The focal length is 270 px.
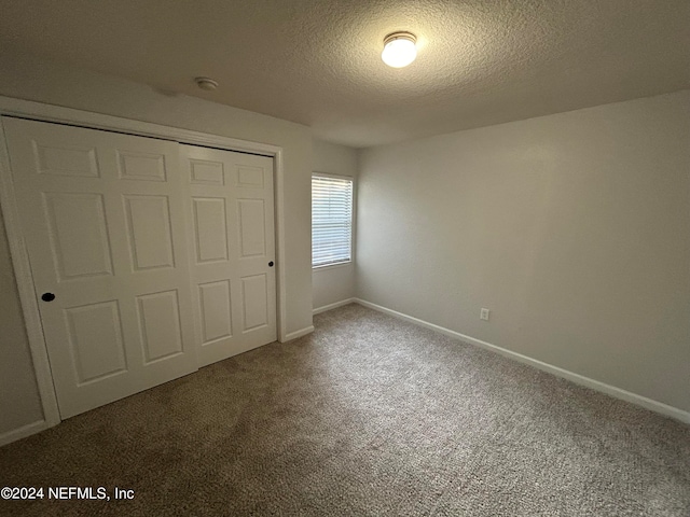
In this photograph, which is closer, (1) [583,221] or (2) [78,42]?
(2) [78,42]

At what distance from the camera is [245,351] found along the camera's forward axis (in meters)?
2.80

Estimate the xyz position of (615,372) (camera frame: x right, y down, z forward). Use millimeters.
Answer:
(2206, 929, 2217)

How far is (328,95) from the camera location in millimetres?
2055

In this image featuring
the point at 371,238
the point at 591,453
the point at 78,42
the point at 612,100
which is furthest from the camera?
the point at 371,238

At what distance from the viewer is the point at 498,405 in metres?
2.09

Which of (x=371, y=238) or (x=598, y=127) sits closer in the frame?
(x=598, y=127)

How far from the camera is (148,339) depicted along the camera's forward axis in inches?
85.6

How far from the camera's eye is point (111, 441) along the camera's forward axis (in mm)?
1710

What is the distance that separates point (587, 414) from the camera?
202 cm

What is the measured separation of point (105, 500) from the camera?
4.50ft

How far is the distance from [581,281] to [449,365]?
1347mm

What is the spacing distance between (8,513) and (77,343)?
0.89 metres

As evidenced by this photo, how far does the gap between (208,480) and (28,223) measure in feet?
6.07

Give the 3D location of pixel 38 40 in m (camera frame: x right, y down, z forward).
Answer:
(-1.59, -1.13, 1.41)

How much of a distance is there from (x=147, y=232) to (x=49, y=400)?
1250mm

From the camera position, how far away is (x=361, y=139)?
3.37 meters

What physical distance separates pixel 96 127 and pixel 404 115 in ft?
7.61

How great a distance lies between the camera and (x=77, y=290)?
6.02 ft

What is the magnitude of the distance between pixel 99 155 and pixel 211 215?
80 cm

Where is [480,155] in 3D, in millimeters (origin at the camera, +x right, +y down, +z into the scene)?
(1387, -1055, 2781)

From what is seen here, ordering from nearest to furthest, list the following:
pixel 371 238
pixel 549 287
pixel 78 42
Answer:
pixel 78 42 < pixel 549 287 < pixel 371 238

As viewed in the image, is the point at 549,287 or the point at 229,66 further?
the point at 549,287
